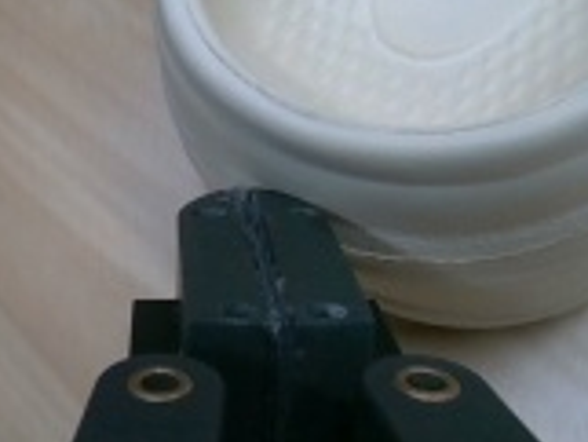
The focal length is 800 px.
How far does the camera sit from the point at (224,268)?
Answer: 8.8 cm
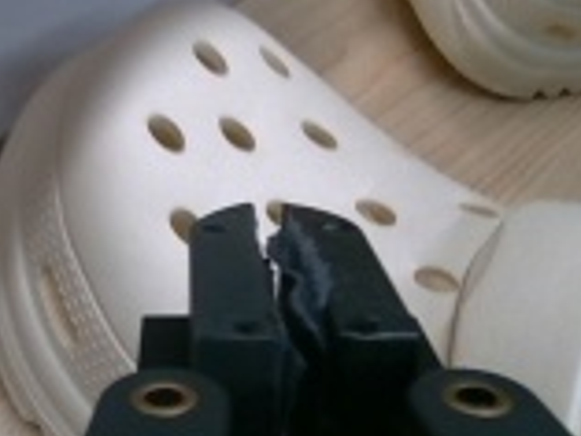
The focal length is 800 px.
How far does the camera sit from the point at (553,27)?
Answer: 31.0 cm
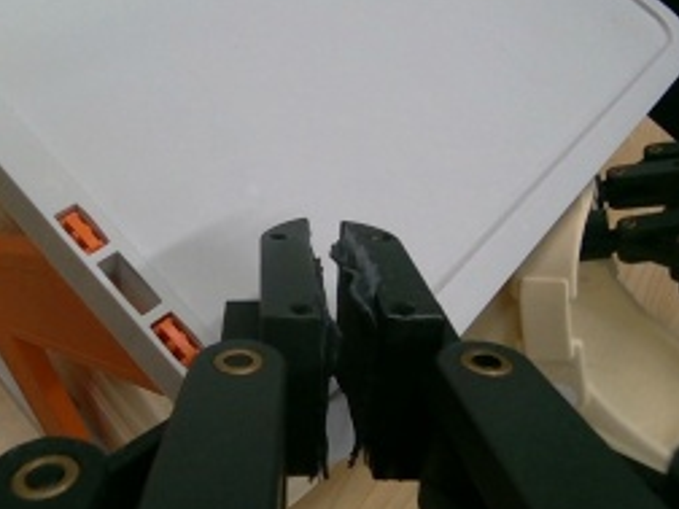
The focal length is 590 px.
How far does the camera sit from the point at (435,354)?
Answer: 7.8 cm
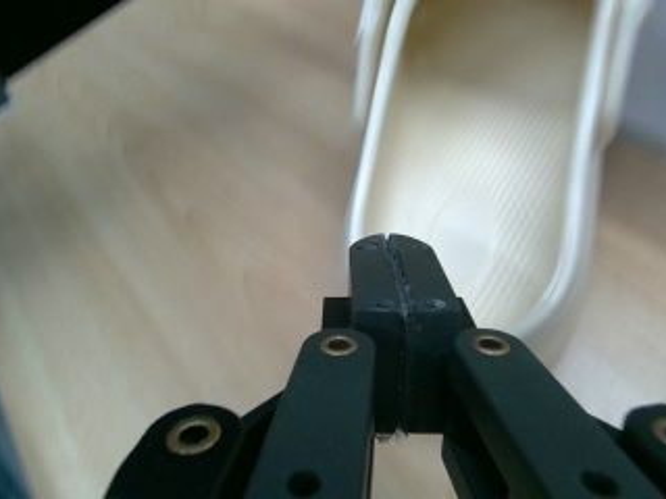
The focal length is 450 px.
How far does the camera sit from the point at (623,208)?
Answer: 18.5 cm
